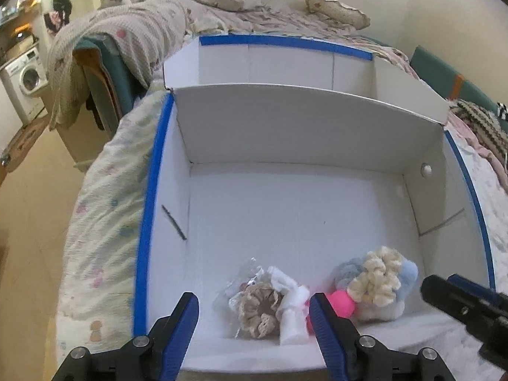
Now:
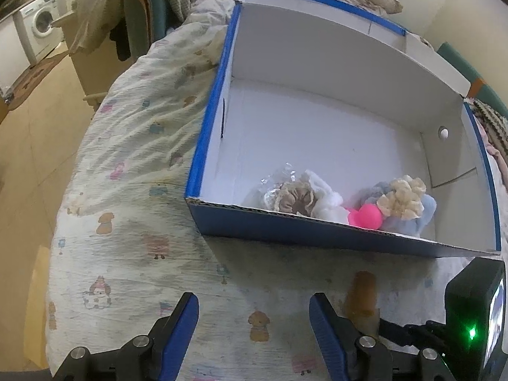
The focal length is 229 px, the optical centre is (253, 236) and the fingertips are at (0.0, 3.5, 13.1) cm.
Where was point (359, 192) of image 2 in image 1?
[333, 271]
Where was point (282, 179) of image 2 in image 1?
[247, 278]
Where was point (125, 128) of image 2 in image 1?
[99, 232]
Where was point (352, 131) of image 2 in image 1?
[322, 199]
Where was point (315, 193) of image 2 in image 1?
[279, 292]
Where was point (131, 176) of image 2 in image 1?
[110, 285]
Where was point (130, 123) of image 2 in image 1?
[102, 228]
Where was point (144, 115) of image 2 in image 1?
[113, 217]
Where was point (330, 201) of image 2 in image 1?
[294, 301]
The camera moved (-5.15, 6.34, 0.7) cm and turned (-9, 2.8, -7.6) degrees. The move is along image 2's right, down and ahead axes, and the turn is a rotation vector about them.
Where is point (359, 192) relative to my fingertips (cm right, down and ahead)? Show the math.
Match in image 1: (333, 271)
Lens distortion: too large to triangulate
Depth: about 25.0 cm
Right of the camera: about 12.6 cm
Down from the camera: about -5.3 cm
From the fingertips = (right, down, depth) - fingertips = (12.6, -5.3, 25.0) - (0.0, 3.5, 13.1) = (12.6, -8.8, 11.9) cm
If I closed now, would that point be between the fingertips? no
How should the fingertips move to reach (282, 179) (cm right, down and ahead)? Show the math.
Match in image 1: (247, 278)
Lens distortion: small
Corrected for the turn = (247, 278) rotated by (9, -2.8, 7.6) degrees = (233, 240)
Parallax in y = 240 - 179 = 61 px
Pixels from centre = 240 - 236 = 4 px
Depth = (focal length * move down - pixels from centre * move ahead) / parallax = (229 * 6.34 - 4 * 0.7) / 61 = (1451.86 - 2.8) / 61 = 1449.06 / 61 = 23.8 cm
Right of the camera = (x - centre x) * depth / focal length = (282 - 253) * 23.8 / 229 = 3.0 cm
Down from the camera = (y - centre y) * depth / focal length = (179 - 236) * 23.8 / 229 = -5.9 cm
From the fingertips = (right, down, depth) - fingertips = (3.0, -5.9, 23.8) - (0.0, 3.5, 13.1) = (3.0, -9.4, 10.7) cm
If I closed now, would that point be between the fingertips? no
